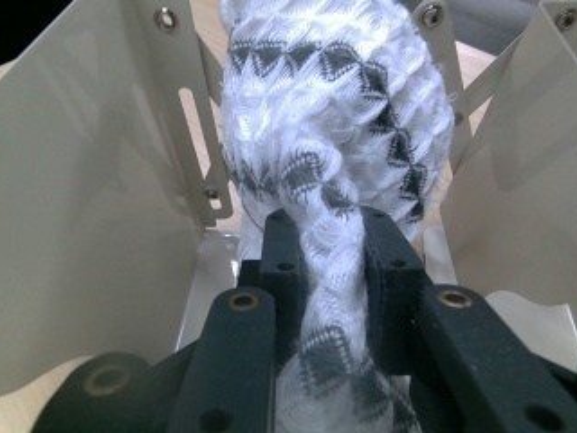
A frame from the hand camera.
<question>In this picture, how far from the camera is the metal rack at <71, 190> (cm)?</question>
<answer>13.1 centimeters, roughly.</answer>
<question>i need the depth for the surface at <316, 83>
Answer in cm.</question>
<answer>The depth is 10.0 centimeters.</answer>
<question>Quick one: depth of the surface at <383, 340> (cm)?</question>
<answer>Looks like 7.9 centimeters.</answer>
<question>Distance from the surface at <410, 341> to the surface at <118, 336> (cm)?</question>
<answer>I get 13.6 centimeters.</answer>
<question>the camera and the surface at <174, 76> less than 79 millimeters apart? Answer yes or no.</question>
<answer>no</answer>
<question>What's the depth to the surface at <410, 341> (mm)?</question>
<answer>Its depth is about 79 millimeters.</answer>
